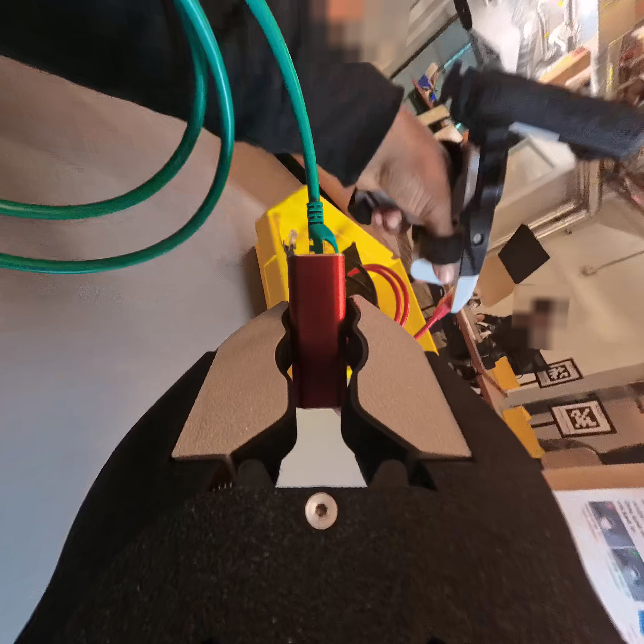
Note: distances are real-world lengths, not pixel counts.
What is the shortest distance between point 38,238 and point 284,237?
8.96 inches

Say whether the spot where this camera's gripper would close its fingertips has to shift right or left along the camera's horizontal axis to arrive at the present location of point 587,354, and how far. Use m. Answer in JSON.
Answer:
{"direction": "right", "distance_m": 3.420}

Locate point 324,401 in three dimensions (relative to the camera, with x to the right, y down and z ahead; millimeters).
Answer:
(1, 33, 111)

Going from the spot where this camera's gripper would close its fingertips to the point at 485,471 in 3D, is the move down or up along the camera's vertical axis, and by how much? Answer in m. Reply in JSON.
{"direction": "down", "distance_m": 0.041}

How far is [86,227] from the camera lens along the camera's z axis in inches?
8.02

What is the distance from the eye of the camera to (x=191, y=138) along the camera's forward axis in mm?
119

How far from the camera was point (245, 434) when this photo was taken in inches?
2.64

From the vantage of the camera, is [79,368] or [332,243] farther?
[79,368]

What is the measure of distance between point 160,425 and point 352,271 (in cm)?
33.7

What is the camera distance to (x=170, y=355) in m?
0.216

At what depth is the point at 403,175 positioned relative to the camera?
0.200 metres

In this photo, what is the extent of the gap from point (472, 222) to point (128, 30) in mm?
223

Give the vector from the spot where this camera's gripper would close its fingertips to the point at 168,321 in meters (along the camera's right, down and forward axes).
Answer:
(-0.127, 0.008, 0.081)

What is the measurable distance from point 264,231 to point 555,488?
0.462m

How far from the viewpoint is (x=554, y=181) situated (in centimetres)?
407.3

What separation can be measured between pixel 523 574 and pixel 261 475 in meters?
0.048

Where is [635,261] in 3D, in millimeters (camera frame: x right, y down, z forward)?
(4126, -798, 3561)

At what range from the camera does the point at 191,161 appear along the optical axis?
322 mm

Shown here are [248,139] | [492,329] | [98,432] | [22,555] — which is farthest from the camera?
[492,329]

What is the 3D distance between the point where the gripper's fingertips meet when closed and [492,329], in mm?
2310

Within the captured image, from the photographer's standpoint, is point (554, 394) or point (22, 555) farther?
point (554, 394)

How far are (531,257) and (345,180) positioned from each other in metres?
1.887

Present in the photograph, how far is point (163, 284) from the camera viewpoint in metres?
0.235

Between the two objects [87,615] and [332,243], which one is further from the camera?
[332,243]

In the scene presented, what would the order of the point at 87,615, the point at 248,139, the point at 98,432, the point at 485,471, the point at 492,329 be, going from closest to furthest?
1. the point at 87,615
2. the point at 485,471
3. the point at 98,432
4. the point at 248,139
5. the point at 492,329

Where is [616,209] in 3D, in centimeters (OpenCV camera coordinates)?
(427.7, -163.0, 392.6)

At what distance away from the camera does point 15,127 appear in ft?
0.634
